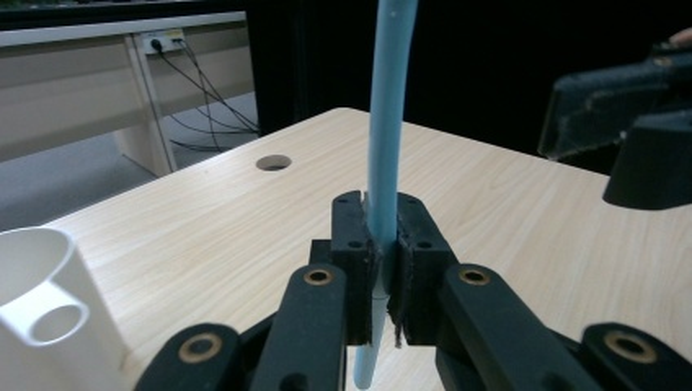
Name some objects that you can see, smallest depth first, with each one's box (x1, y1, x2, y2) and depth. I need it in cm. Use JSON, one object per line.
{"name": "white cup", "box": [0, 228, 126, 391], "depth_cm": 15.2}
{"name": "white desk", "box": [0, 13, 253, 176], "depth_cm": 126.1}
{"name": "white power outlet", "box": [140, 28, 184, 54], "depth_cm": 140.8}

